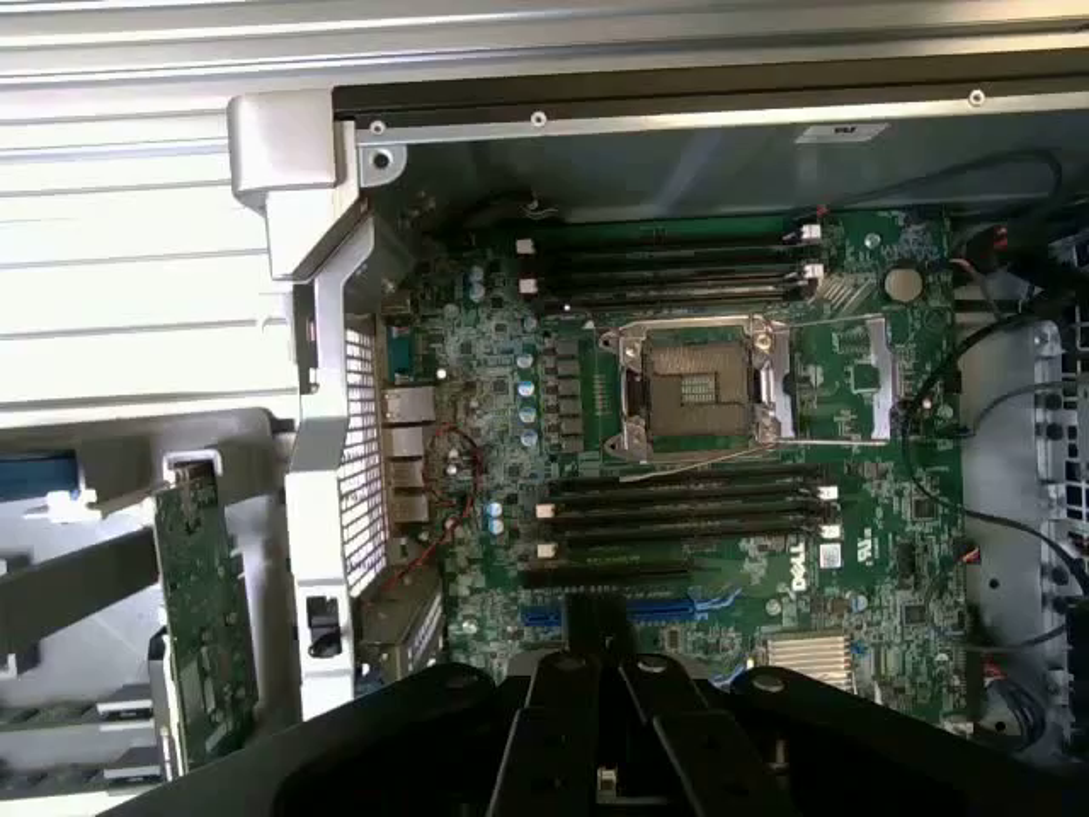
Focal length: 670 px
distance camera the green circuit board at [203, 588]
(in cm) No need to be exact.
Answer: Approx. 32 centimeters.
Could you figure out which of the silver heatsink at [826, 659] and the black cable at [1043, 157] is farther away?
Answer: The silver heatsink.
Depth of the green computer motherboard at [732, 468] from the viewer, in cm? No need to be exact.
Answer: Approx. 36 centimeters.
